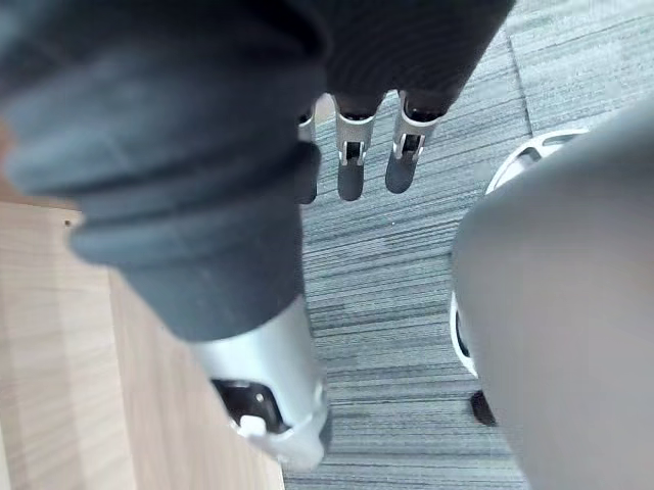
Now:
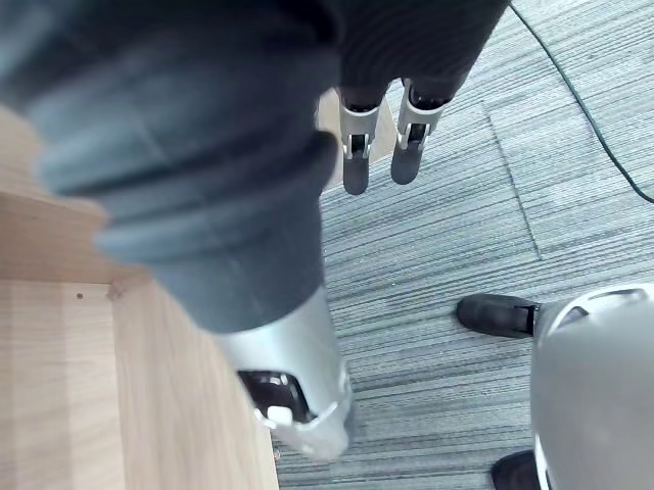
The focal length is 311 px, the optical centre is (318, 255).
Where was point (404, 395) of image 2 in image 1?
[395, 329]
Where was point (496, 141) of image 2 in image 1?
[515, 69]
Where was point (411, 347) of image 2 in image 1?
[406, 285]
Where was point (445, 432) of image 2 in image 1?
[431, 363]
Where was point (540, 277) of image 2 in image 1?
hidden
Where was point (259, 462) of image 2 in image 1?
hidden
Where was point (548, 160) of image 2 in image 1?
[566, 94]
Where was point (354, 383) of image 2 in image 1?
[347, 319]
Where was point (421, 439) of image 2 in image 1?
[408, 369]
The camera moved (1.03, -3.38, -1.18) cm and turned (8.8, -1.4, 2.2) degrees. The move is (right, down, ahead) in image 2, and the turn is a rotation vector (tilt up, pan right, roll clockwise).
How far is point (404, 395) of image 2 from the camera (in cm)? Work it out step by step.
In image 1: (395, 329)
Lens distortion: small
With the camera's turn undone = (395, 329) rotated by (-8.8, 1.4, -2.2) degrees = (411, 379)
Disparity in y = 379 - 395 = -16 px
Pixels from centre = 379 - 255 = 124 px
Depth = (focal length * move down - pixels from centre * move ahead) / disparity = (311 * (-3.38) - 124 * (-1.18)) / (-16) = (-1051.18 - (-146.32)) / (-16) = -904.86 / (-16) = 56.6 cm
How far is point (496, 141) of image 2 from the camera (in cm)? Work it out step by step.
In image 1: (515, 69)
Lens distortion: small
With the camera's turn undone = (515, 69) rotated by (-8.8, 1.4, -2.2) degrees = (504, 120)
Disparity in y = 120 - 141 = -21 px
Pixels from centre = 120 - 255 = -135 px
Depth = (focal length * move down - pixels from centre * move ahead) / disparity = (311 * (-3.38) - (-135) * (-1.18)) / (-21) = (-1051.18 - 159.3) / (-21) = -1210.48 / (-21) = 57.6 cm
